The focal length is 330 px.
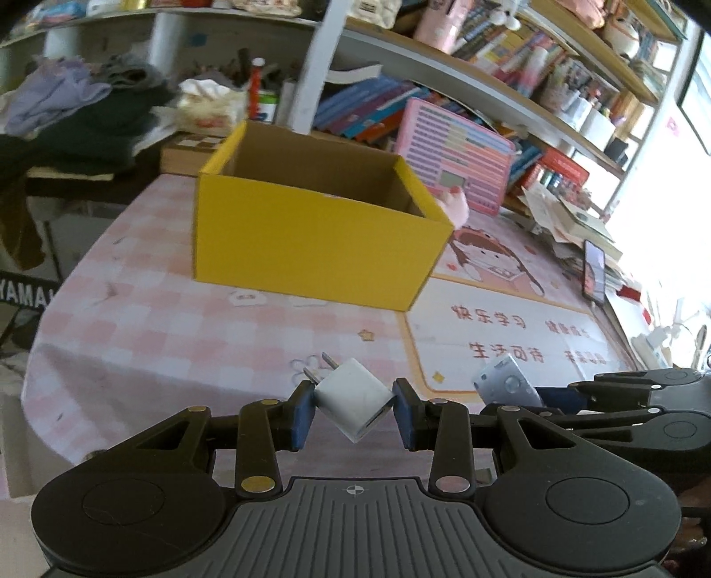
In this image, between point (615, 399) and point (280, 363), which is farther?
point (280, 363)

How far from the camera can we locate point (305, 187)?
0.47 m

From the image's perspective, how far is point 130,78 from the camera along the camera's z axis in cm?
40.9

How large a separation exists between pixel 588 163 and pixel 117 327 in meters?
1.35

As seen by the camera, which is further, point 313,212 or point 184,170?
point 184,170

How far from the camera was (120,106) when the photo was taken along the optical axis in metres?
0.40

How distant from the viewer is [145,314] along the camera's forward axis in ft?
0.86

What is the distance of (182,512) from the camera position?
4.8 cm

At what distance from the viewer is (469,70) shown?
59.5 cm

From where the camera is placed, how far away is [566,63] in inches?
22.67

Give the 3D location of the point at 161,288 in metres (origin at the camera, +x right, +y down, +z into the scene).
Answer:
(-0.194, -0.018, 0.288)

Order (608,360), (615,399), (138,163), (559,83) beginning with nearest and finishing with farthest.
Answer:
(615,399) < (138,163) < (608,360) < (559,83)

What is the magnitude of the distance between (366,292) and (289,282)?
3.23 inches

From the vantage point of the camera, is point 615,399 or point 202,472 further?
point 615,399

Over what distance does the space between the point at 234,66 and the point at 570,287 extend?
3.398 feet

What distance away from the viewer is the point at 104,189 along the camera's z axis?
38.7 centimetres

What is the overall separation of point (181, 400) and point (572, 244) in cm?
85.0

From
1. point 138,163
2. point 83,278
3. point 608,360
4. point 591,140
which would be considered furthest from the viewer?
point 591,140

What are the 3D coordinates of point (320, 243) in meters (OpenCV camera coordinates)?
(-0.033, -0.058, 0.302)

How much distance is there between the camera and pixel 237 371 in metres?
0.26

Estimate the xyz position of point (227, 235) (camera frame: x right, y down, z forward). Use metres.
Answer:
(-0.118, -0.065, 0.281)

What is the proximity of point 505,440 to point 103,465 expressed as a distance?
10.1cm

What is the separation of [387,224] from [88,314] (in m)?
0.30
